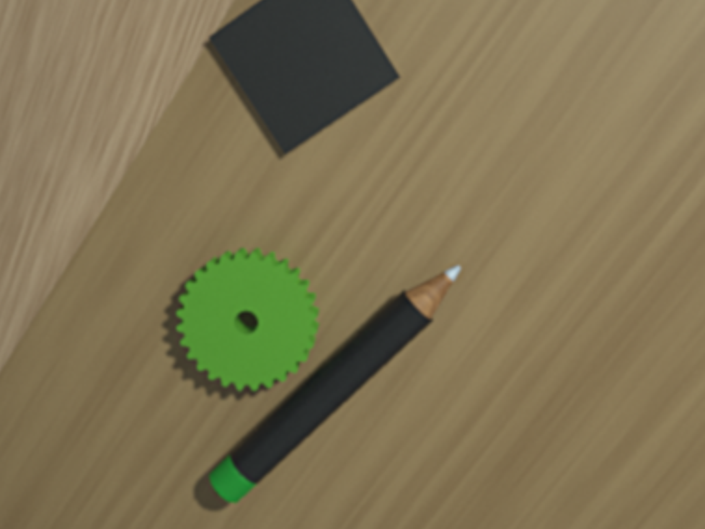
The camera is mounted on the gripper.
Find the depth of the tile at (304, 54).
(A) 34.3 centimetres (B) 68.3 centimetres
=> A
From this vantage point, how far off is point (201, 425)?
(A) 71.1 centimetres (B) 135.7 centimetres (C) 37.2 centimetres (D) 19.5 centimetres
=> C
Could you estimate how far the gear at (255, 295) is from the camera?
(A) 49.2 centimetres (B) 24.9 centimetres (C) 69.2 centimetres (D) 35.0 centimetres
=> D
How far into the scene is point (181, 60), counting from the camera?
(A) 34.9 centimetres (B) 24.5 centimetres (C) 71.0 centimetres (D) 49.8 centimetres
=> A
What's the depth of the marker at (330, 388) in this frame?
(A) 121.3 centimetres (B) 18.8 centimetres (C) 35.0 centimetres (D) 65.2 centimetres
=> C
